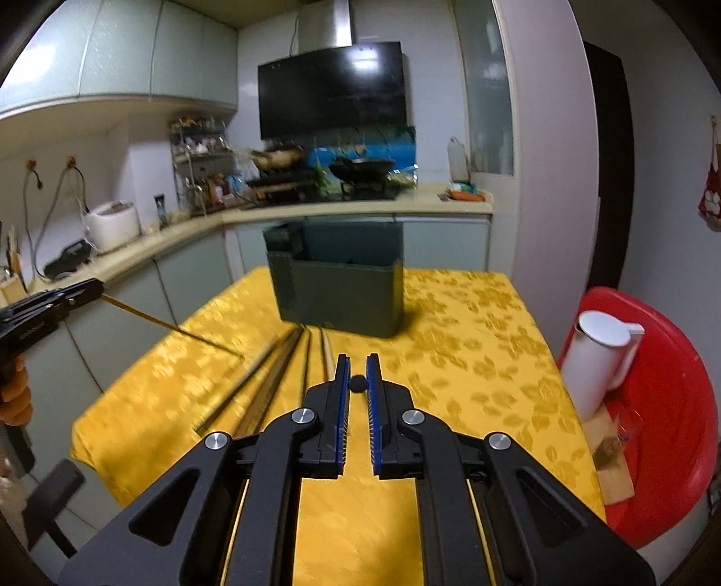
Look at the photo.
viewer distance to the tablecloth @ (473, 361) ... 347 millimetres
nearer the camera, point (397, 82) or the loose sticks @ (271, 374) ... the loose sticks @ (271, 374)
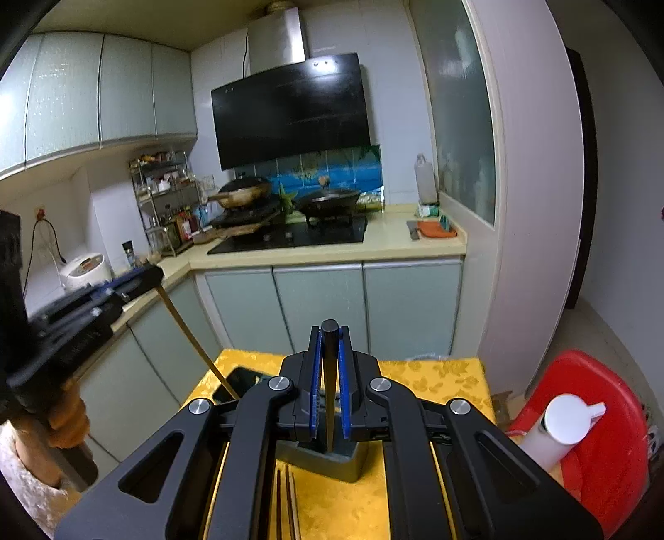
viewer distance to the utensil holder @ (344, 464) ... 258 millimetres
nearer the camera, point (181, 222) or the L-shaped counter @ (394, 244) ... the L-shaped counter @ (394, 244)
